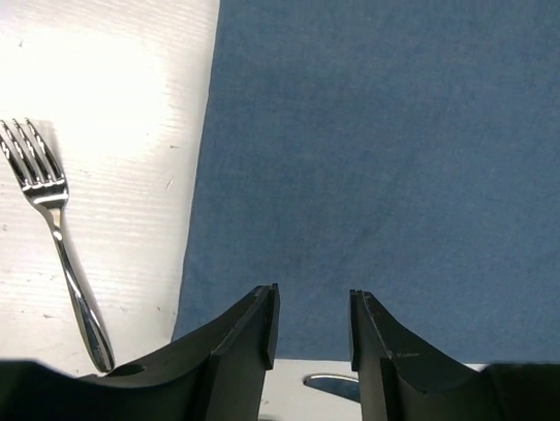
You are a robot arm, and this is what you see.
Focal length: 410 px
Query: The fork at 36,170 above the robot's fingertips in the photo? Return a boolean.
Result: True.
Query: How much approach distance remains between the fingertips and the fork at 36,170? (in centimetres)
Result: 12.2 centimetres.
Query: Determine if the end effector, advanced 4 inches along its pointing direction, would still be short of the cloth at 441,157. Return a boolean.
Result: True
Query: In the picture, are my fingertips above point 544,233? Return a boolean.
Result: False.
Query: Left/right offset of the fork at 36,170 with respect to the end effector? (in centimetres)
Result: 18.4 centimetres left.
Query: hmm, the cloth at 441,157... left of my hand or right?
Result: Right.
